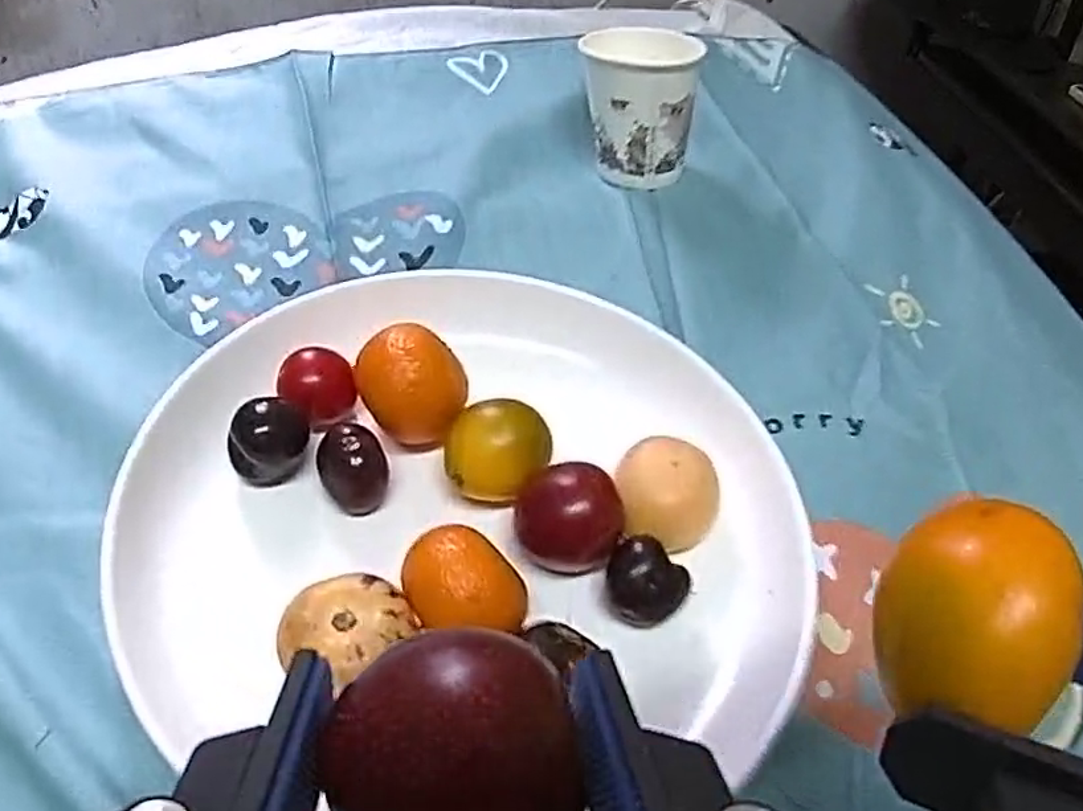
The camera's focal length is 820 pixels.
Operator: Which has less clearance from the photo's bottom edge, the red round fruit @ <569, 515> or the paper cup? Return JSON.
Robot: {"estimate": "the red round fruit"}
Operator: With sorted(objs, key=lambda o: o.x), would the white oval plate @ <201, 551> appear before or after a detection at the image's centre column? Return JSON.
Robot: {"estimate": "before"}
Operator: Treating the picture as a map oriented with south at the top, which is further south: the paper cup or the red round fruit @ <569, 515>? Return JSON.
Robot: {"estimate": "the paper cup"}
